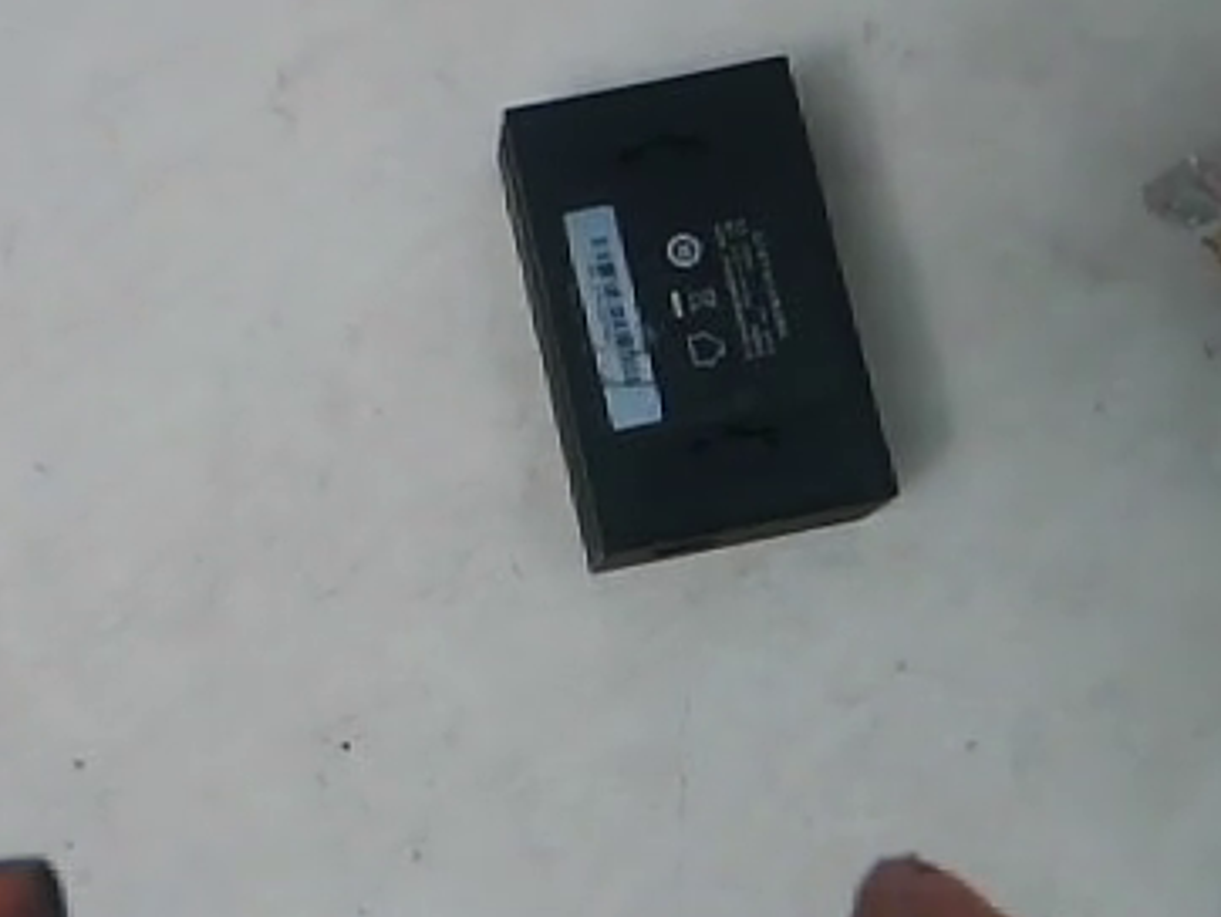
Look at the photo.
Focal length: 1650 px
the box @ (696,308) end-to-end length (centimetres): 8.4
the box @ (696,308) real width (centimetres): 5.4
the box @ (696,308) range from camera (centimetres): 28.9
